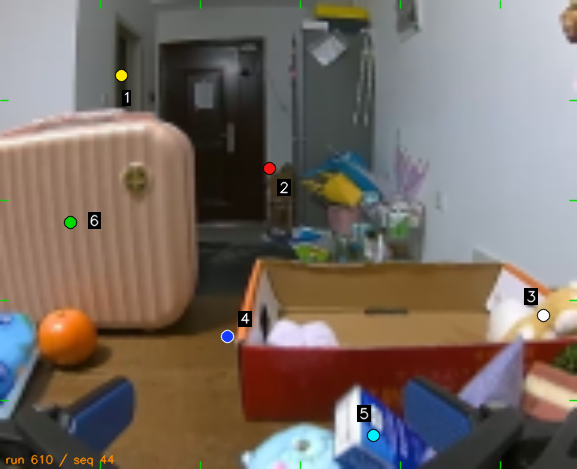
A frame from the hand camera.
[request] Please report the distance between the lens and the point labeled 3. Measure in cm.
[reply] 33.4 cm
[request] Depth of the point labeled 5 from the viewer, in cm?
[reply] 21.4 cm
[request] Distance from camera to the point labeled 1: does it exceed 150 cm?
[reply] yes
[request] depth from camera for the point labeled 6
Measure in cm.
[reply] 41.4 cm
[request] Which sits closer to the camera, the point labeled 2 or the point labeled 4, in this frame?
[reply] the point labeled 4
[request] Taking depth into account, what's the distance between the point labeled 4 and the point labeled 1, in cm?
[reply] 373.7 cm
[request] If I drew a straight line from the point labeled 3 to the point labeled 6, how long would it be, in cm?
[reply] 48.4 cm
